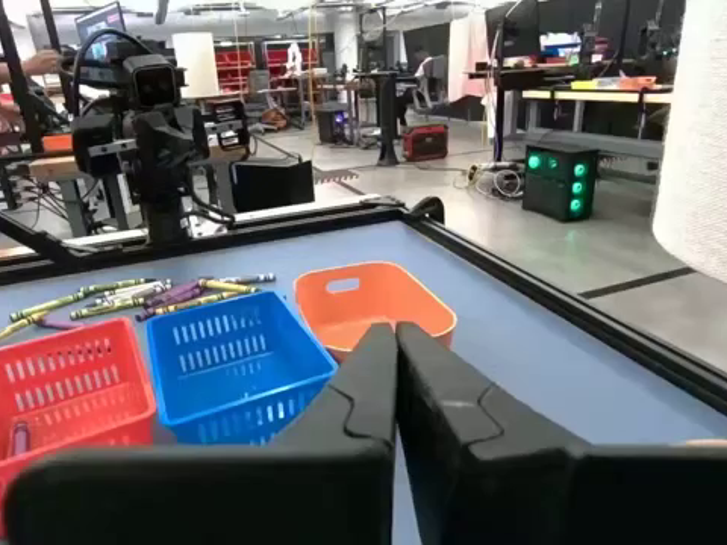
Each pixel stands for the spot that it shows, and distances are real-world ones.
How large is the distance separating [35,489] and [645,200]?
440.7 cm

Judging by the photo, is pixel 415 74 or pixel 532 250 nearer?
pixel 532 250

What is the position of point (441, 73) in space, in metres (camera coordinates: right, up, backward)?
(0.735, 1.883, -4.678)

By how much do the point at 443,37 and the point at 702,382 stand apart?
481.8 centimetres

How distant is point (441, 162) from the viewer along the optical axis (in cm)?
526.5

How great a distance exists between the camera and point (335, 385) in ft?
0.25

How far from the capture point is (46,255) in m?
0.65

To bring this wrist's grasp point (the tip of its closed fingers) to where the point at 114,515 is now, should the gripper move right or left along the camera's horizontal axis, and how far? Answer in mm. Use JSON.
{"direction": "left", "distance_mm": 25}

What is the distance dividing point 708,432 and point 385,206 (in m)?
0.59

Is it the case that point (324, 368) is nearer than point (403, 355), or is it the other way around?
point (403, 355)

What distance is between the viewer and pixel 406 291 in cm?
44.9

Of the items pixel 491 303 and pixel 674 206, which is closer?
pixel 674 206

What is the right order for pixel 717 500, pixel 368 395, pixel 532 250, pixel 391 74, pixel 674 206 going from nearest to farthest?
pixel 717 500 < pixel 368 395 < pixel 674 206 < pixel 532 250 < pixel 391 74

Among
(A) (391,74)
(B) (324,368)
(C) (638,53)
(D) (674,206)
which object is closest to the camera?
(D) (674,206)

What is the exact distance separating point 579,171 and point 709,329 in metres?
1.69

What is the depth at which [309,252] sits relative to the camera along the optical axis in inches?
27.39

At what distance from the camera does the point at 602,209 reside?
3729mm

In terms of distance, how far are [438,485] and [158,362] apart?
1.015 ft

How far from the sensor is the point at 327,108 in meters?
4.73

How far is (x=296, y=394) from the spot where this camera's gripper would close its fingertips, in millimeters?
210

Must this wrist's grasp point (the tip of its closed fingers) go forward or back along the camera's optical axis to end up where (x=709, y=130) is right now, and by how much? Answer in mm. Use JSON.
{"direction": "forward", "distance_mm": 45}

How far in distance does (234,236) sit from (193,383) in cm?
36.7

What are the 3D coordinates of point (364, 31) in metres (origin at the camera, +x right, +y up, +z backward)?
(0.005, 2.232, -4.542)

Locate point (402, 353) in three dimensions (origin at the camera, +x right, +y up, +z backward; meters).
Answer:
(0.007, -0.015, -0.089)

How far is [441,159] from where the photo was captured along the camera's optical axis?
17.749ft

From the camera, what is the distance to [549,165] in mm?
3614

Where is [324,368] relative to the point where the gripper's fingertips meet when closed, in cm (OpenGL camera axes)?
(-3.3, -4.6, -22.3)
